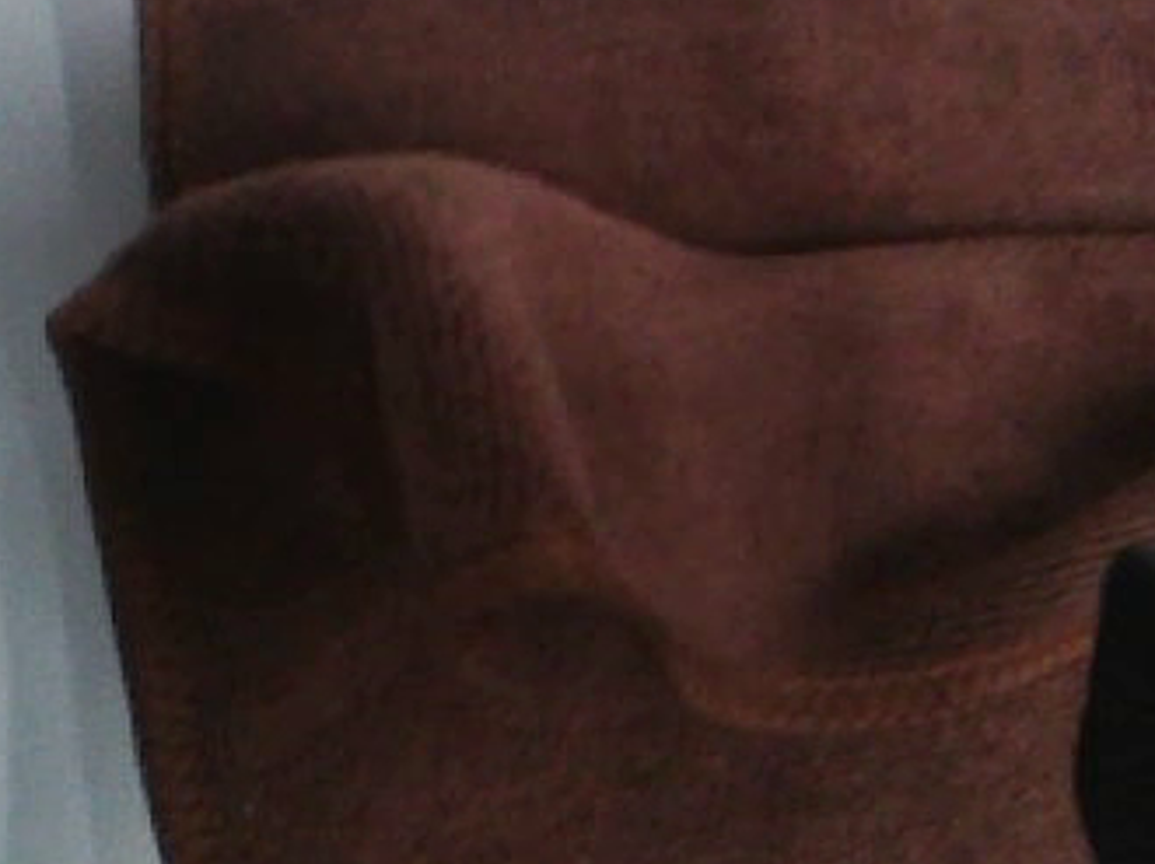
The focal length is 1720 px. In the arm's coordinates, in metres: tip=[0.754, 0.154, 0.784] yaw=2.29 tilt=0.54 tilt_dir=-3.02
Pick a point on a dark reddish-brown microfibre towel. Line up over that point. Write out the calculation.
Dark reddish-brown microfibre towel: at (764, 627)
Where the gripper would land: (292, 591)
Error right in the picture: about 0.051 m
Error up in the picture: about -0.004 m
Picture right, in the arm's axes = (cos(yaw), sin(yaw)) = (cos(2.29), sin(2.29)) = (-0.659, 0.752)
Picture up, in the arm's axes = (-sin(yaw), cos(yaw)) = (-0.752, -0.659)
Move = error right * picture right + error up * picture up = 0.051 * (-0.659, 0.752) + (-0.004) * (-0.752, -0.659) = (-0.031, 0.041) m
Goal = tip + move = (0.754, 0.154) + (-0.031, 0.041) = (0.723, 0.195) m
Distance to move = sqrt((-0.031)^2 + 0.041^2) = 0.051 m
Already lined up (within 0.02 m)? 0.051 >= 0.02, so no
